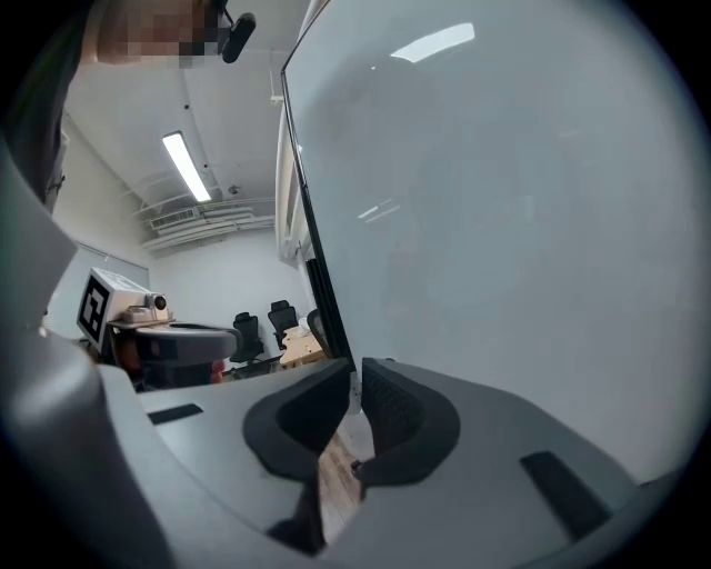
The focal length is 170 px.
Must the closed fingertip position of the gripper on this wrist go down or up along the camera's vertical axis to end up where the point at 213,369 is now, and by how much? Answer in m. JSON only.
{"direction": "down", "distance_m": 0.047}

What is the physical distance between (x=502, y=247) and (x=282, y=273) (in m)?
3.480

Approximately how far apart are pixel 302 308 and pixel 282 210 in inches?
84.42

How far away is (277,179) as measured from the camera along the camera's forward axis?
112.3 cm

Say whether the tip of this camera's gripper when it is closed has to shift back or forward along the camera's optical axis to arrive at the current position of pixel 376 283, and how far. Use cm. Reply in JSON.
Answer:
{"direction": "forward", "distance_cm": 6.6}

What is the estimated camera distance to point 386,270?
0.160 metres

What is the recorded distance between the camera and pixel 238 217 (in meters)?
2.656

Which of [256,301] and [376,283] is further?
[256,301]

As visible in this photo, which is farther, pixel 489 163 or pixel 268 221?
pixel 268 221

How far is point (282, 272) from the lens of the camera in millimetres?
3219

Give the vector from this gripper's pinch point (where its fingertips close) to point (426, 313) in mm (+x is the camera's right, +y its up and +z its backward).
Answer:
(69, 23, -28)

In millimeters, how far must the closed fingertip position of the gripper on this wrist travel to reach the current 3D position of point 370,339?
94

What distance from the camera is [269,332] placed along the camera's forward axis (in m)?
2.931

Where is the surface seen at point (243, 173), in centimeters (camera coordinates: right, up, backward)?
(-176.2, 169.2, -215.1)

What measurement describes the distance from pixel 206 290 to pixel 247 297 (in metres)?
0.842

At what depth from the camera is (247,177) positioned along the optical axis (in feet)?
7.345

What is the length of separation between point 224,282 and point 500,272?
369.3 centimetres

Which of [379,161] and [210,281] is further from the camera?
[210,281]

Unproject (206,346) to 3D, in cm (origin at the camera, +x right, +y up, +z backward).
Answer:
(-13.9, -6.4, -12.1)

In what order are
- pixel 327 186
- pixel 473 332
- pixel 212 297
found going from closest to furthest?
1. pixel 473 332
2. pixel 327 186
3. pixel 212 297

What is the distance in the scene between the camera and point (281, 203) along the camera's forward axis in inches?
56.23

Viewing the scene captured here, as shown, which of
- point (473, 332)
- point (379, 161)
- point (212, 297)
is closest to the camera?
point (473, 332)

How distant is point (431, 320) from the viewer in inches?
5.20

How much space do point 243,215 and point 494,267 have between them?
3582mm

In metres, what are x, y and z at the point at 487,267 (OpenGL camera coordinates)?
(0.089, 0.008, -0.094)

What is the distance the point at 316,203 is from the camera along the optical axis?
227 mm

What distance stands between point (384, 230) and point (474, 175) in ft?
0.284
